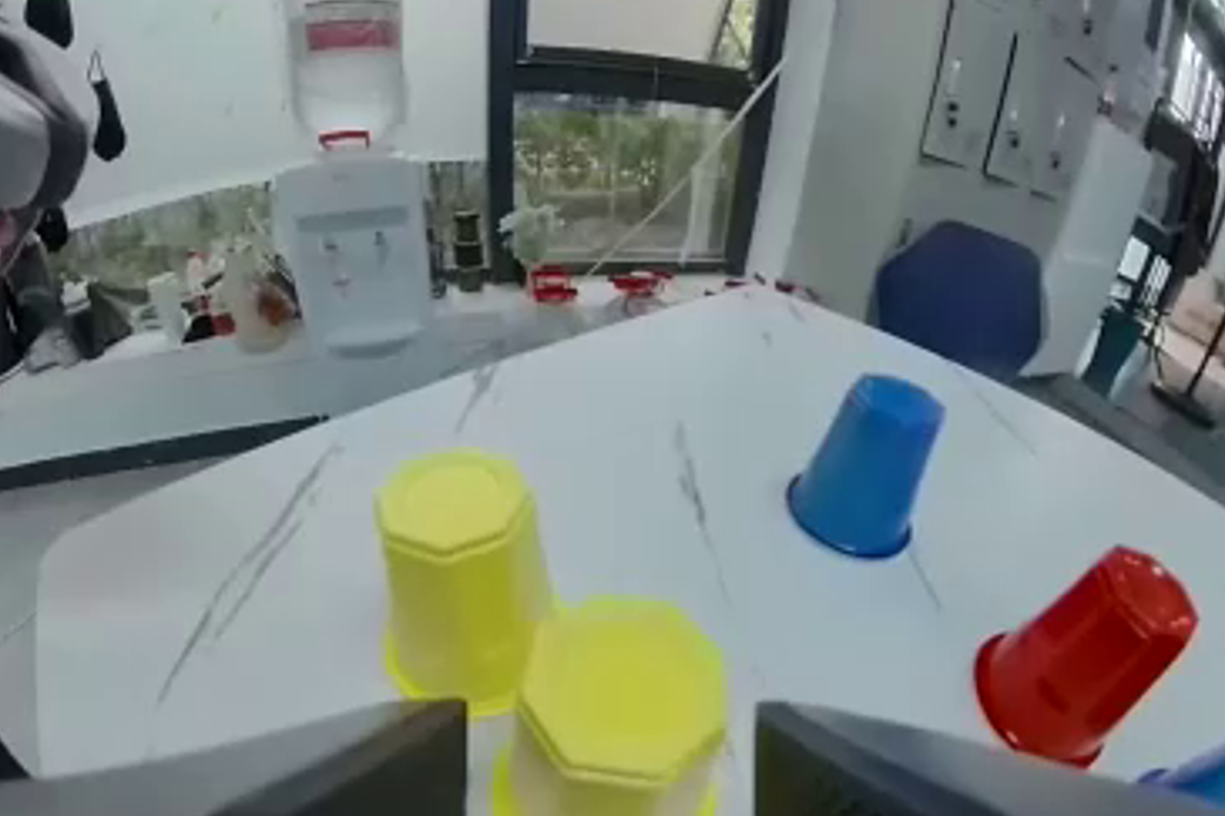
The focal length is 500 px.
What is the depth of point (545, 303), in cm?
130.0
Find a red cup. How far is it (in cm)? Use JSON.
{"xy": [1045, 703], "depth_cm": 14.9}
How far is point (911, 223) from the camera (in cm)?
120.5
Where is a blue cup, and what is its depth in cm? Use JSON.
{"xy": [850, 498], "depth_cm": 23.6}
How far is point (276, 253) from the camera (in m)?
1.287
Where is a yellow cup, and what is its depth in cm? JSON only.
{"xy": [458, 515], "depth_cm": 14.2}
